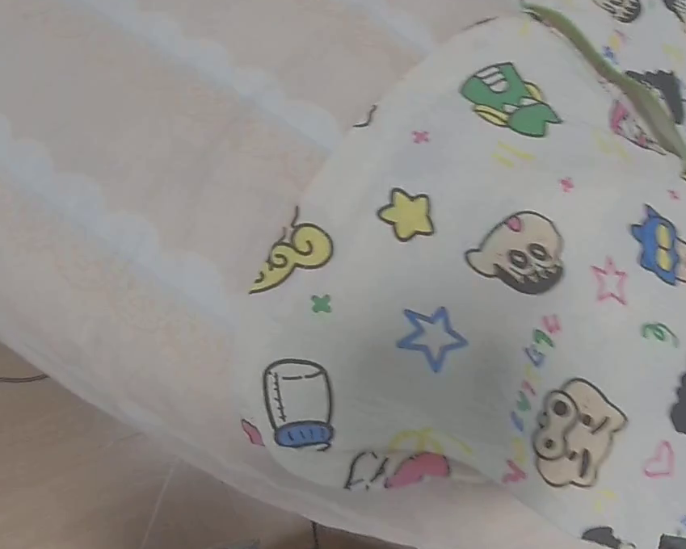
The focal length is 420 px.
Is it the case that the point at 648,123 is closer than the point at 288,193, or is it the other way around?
the point at 288,193

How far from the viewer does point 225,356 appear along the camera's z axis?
155 millimetres

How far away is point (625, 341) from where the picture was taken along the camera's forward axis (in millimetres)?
169

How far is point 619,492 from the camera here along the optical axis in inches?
5.87

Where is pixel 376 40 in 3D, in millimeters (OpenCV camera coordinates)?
(11, -111, 190)

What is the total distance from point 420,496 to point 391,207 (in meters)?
0.120

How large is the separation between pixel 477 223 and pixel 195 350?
0.123 m

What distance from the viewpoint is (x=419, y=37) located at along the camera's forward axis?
0.195m

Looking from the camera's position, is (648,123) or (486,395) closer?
(486,395)

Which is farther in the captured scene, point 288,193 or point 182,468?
point 182,468

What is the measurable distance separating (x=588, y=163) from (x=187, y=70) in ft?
0.617

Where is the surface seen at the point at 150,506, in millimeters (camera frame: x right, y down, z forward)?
(-273, 294, 505)

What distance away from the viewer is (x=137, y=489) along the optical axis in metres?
0.512

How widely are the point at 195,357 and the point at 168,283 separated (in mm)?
29

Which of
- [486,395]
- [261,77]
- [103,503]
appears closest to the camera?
[486,395]

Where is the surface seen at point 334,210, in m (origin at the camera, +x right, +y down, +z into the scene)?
(-0.004, -0.025, 0.165)

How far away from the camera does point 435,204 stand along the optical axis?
0.560 ft

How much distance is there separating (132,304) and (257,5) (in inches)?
5.62

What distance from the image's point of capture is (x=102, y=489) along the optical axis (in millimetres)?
505

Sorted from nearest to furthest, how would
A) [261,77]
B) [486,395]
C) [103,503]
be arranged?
[486,395] < [261,77] < [103,503]

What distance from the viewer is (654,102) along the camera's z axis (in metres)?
0.194

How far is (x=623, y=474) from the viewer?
0.496ft

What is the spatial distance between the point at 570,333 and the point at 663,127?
146mm
